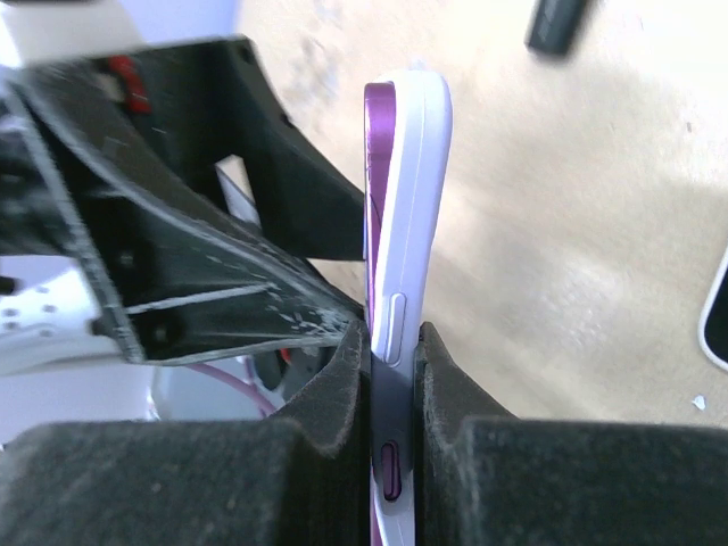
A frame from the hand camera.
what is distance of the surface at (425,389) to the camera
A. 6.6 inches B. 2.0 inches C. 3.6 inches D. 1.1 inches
C. 3.6 inches
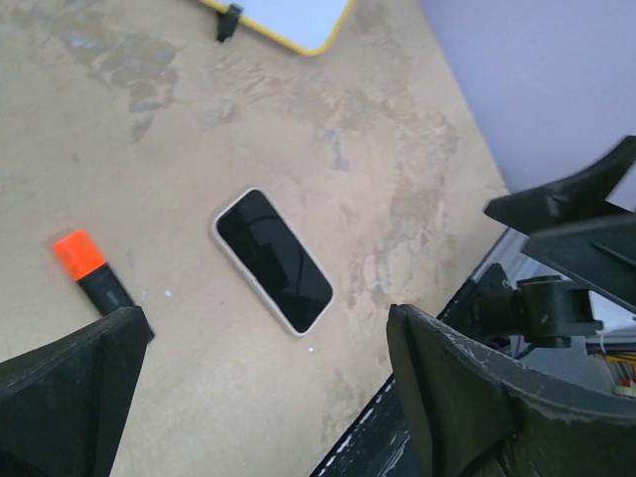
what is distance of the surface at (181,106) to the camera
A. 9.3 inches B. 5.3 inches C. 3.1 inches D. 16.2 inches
D. 16.2 inches
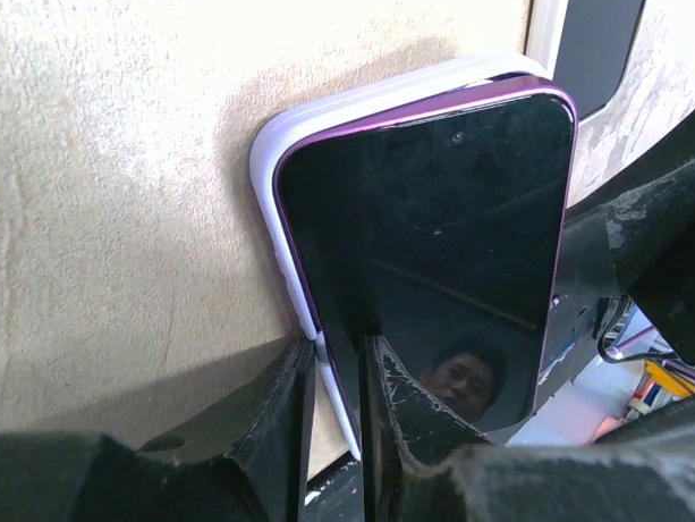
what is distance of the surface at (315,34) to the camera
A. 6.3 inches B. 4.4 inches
B. 4.4 inches
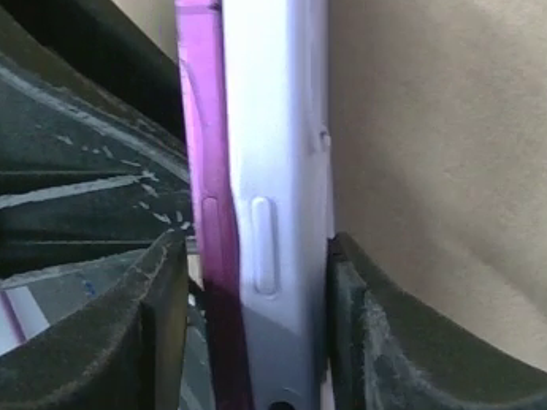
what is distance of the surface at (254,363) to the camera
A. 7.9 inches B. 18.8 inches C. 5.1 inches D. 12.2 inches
C. 5.1 inches
